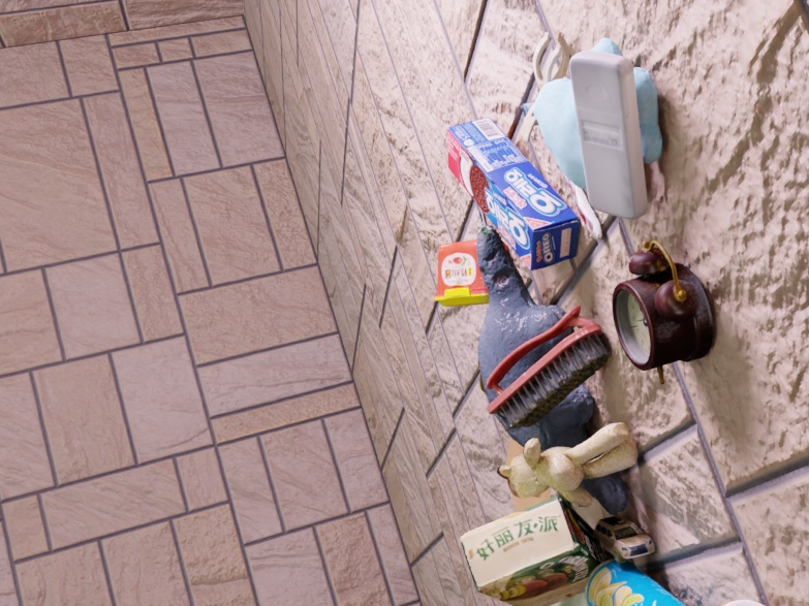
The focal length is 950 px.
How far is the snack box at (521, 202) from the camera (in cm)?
101.5
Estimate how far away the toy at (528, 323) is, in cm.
107.9
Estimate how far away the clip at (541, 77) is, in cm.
87.9
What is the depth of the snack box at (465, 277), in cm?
119.3
